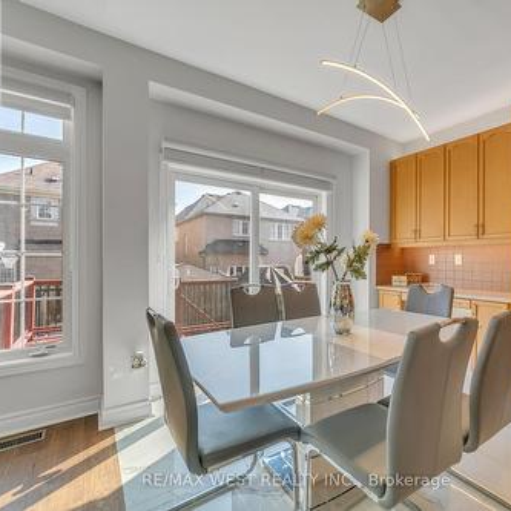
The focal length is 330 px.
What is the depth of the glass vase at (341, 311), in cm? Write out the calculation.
Endpoints: (342, 281), (342, 334)
Actual size ≈ 28.7 cm
Size in the image = 334 - 281 = 53 px
Distance = focal length * actual size / size in the image = 330 * 28.7 / 53 = 178.7 cm
